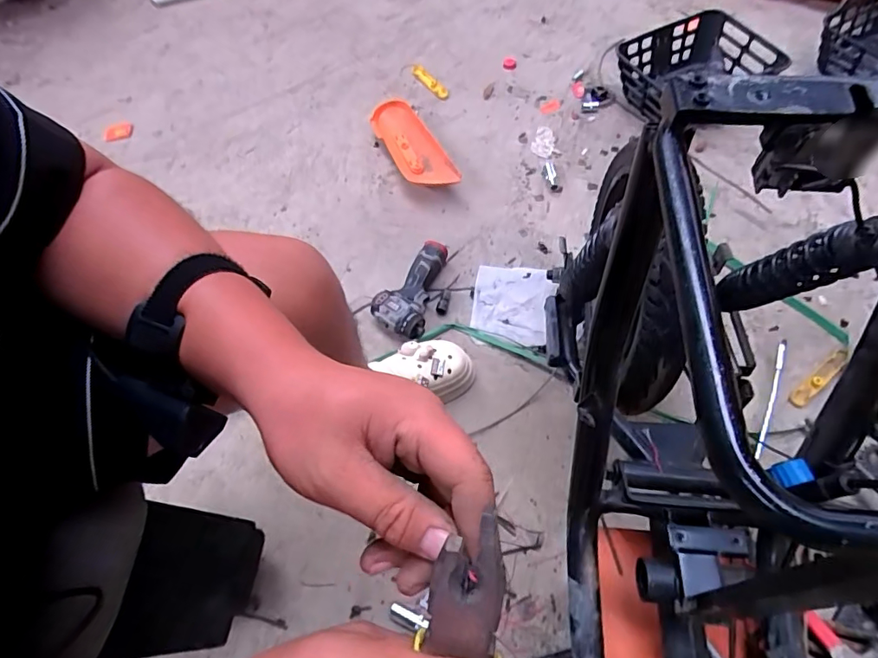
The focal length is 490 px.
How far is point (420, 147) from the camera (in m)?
1.15
